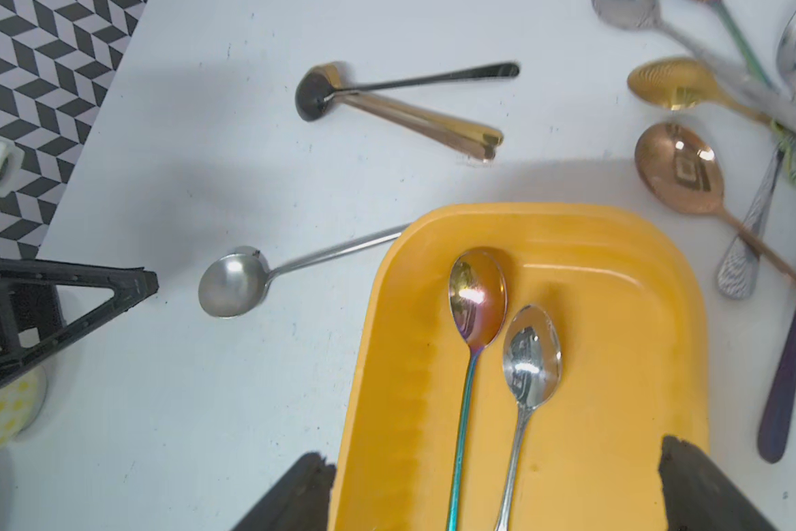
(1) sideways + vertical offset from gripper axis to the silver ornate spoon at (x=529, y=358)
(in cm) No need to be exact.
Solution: right by 3 cm; down by 9 cm
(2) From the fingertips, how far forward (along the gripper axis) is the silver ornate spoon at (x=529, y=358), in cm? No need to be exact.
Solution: ~12 cm
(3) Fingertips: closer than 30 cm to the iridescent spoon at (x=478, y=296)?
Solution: yes
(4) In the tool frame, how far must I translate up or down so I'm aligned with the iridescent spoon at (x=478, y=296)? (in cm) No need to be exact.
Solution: down by 7 cm
